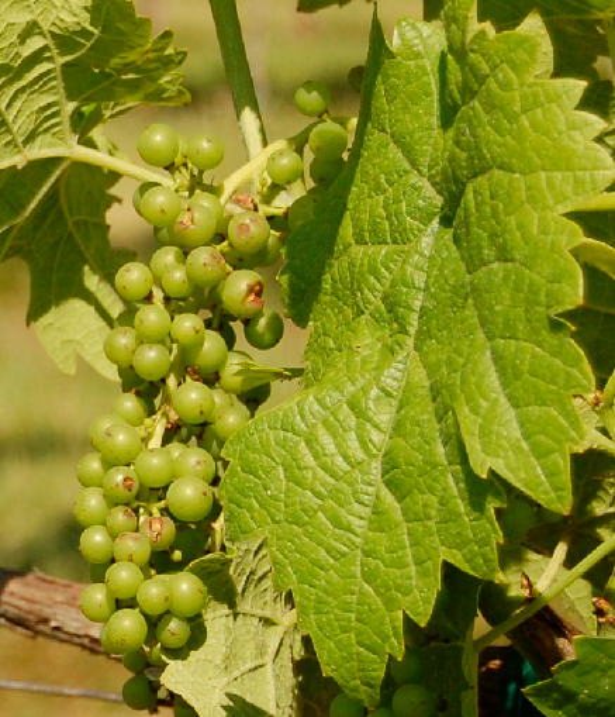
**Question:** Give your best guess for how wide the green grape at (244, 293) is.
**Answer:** 0.012 m.

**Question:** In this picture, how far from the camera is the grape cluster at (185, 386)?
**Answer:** 0.412 m.

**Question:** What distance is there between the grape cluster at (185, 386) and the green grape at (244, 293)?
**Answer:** 0.027 m.

